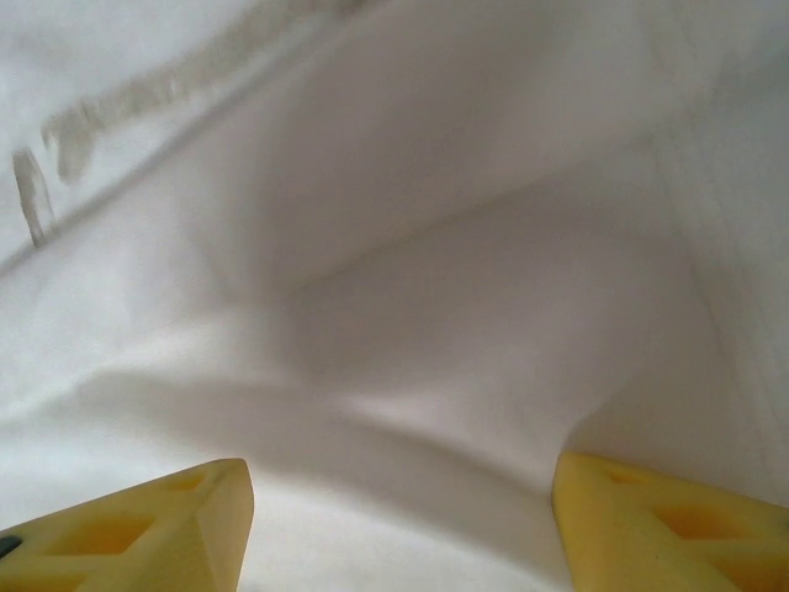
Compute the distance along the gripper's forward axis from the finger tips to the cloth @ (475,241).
Roughly 20 mm ahead of the tips.
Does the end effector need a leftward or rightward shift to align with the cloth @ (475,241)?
Going by the photo, right.
